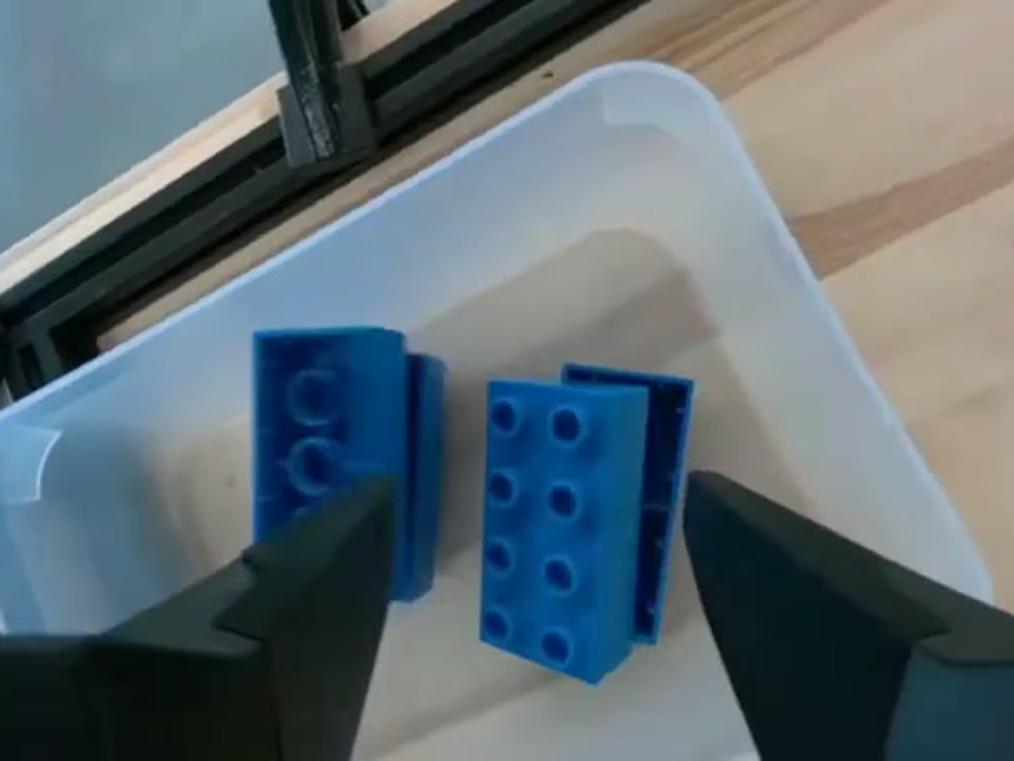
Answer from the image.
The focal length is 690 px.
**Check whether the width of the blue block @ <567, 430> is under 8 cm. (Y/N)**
Y

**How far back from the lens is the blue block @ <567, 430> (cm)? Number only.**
15

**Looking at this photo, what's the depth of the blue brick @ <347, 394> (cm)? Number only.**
16

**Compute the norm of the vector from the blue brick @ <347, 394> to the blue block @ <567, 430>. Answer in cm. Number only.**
5

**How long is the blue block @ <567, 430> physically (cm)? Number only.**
6

